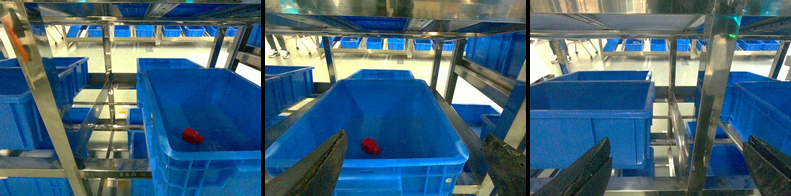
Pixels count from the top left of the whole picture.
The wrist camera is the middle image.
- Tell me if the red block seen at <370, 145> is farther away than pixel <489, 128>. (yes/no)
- No
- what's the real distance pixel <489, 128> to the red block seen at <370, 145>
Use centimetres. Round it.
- 56 centimetres
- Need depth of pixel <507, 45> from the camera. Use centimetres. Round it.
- 60 centimetres
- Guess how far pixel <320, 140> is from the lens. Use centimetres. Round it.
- 41 centimetres
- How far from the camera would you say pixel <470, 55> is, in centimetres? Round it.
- 97 centimetres
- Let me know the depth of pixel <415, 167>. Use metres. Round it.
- 0.24 metres
